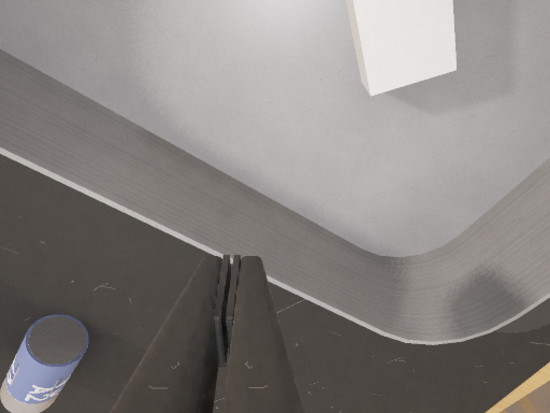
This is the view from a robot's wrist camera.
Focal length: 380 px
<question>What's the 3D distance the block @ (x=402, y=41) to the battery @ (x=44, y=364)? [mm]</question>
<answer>roughly 230 mm</answer>
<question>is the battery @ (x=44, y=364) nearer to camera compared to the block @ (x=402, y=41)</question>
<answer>nope</answer>
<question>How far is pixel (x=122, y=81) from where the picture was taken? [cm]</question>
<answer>roughly 14.9 cm</answer>
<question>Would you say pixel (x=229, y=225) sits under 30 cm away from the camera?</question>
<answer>yep</answer>
